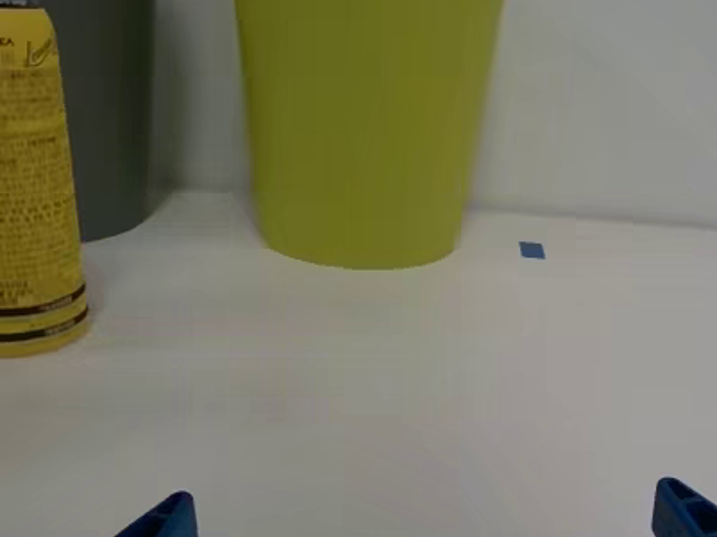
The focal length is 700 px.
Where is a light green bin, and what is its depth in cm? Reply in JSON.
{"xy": [367, 85], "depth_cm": 44.4}
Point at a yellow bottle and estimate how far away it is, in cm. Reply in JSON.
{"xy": [38, 192], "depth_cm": 32.7}
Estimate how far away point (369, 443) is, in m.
0.313
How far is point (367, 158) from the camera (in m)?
0.465
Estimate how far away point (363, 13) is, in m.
0.422
